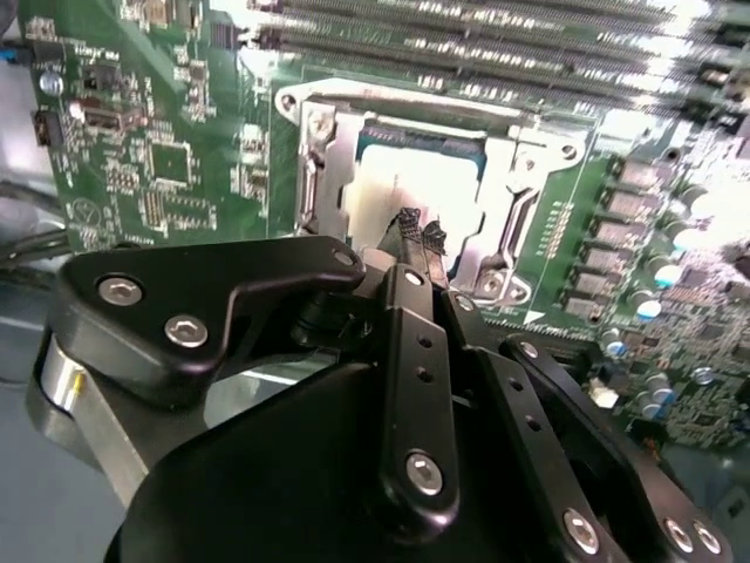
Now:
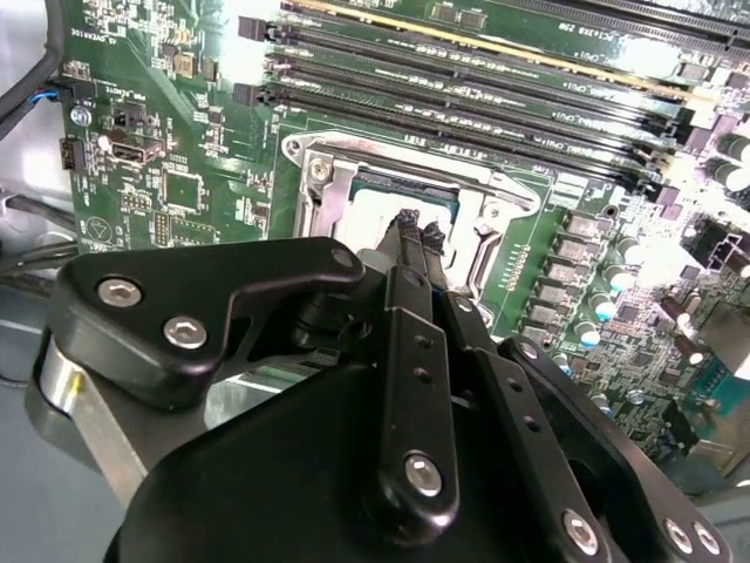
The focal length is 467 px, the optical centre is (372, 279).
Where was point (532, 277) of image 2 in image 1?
[576, 240]
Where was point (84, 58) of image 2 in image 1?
[46, 12]
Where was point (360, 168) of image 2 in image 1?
[367, 121]
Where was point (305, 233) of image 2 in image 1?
[308, 205]
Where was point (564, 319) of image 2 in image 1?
[615, 289]
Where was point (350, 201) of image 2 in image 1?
[358, 161]
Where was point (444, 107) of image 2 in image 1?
[463, 37]
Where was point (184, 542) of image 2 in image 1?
on the gripper
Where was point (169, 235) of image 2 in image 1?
[161, 214]
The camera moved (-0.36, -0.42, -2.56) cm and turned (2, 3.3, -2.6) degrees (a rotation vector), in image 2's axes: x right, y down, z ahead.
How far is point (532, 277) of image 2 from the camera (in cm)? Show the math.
Same point in image 1: (576, 240)
Lens distortion: small
With the camera's turn undone = (576, 240) rotated by (-2, -3.3, 2.6) degrees = (546, 266)
Parallax in x = 546 − 532 = 14 px
Pixels from centre = 546 − 372 = 174 px
Depth = (focal length × move right − pixels from centre × move ahead) ÷ parallax = (467 × (-0.36) − 174 × (-2.56)) ÷ 14 = (-168.12 − (-445.44)) ÷ 14 = 277.32 ÷ 14 = 19.8 cm
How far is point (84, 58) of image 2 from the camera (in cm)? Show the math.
Same point in image 1: (46, 12)
Lens distortion: small
With the camera's turn undone = (46, 12) rotated by (-2, -3.3, 2.6) degrees = (24, 7)
Parallax in x = 24 − 84 = -60 px
Pixels from centre = 24 − 372 = -348 px
Depth = (focal length × move right − pixels from centre × move ahead) ÷ parallax = (467 × (-0.36) − (-348) × (-2.56)) ÷ (-60) = (-168.12 − 890.88) ÷ (-60) = -1059 ÷ (-60) = 17.6 cm
